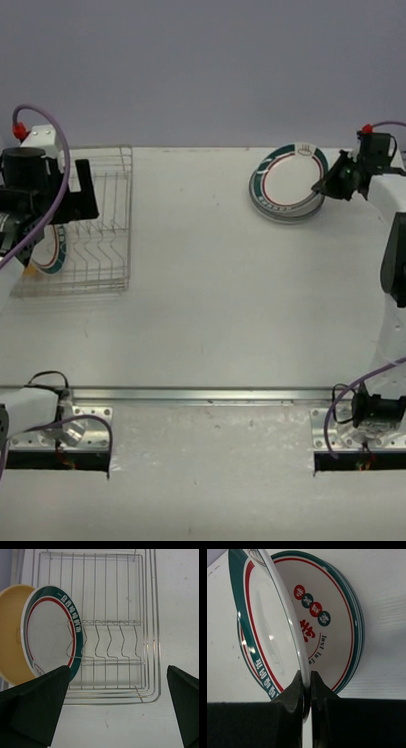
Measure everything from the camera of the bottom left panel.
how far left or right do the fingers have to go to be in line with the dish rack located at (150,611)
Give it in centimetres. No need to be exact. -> Approximately 8 centimetres to the right.
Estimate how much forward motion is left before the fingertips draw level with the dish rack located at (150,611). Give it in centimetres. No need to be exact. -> 29 centimetres.
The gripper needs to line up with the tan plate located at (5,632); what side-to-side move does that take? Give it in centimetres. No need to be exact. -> For the tan plate located at (5,632): 20 centimetres to the left.
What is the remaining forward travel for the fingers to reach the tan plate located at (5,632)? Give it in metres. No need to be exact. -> That'd be 0.11 metres.
